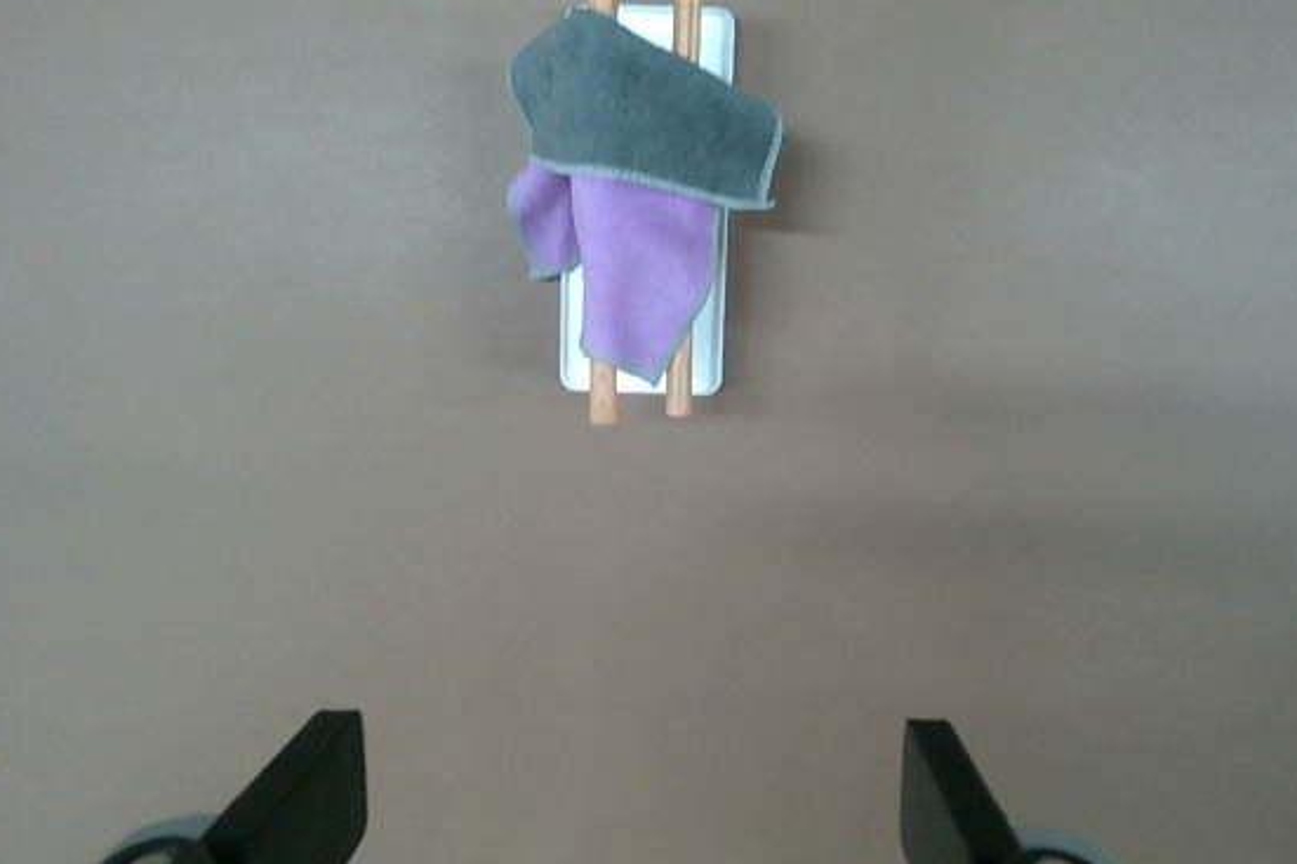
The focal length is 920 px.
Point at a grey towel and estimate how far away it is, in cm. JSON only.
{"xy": [617, 107], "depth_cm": 45.0}
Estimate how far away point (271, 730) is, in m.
0.651
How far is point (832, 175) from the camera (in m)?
0.584
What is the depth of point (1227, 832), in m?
0.651
